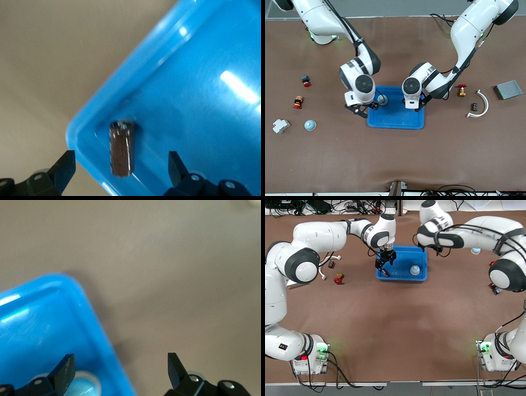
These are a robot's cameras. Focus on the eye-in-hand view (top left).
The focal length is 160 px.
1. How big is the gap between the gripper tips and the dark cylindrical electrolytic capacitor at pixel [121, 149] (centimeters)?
around 1.1 cm
